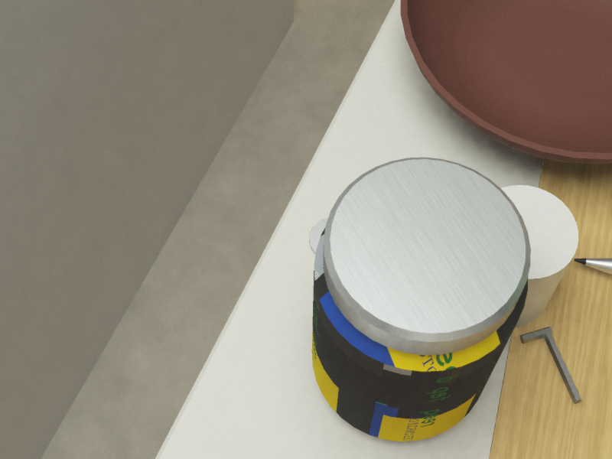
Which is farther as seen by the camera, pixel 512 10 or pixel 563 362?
pixel 512 10

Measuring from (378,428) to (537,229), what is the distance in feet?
0.314

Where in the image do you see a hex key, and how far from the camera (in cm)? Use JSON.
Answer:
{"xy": [556, 357], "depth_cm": 39.4}

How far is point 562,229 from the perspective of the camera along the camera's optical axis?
0.370 m

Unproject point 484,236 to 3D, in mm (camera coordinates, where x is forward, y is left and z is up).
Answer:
(307, -56, -2)

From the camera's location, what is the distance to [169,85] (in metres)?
1.217

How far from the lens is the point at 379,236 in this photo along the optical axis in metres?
0.307

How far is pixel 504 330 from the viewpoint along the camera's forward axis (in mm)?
312

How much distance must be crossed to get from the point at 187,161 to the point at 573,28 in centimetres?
96.0

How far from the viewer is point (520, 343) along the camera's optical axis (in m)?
0.400

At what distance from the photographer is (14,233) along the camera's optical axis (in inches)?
38.55

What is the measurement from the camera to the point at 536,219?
0.372 m

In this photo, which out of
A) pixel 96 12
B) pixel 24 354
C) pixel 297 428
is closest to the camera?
pixel 297 428

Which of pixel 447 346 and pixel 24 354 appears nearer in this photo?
pixel 447 346

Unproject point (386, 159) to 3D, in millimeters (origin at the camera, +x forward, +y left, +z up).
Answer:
(444, -36, 32)

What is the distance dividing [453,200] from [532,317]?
0.353ft

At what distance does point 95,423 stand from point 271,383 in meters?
0.968

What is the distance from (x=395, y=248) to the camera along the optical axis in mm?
305
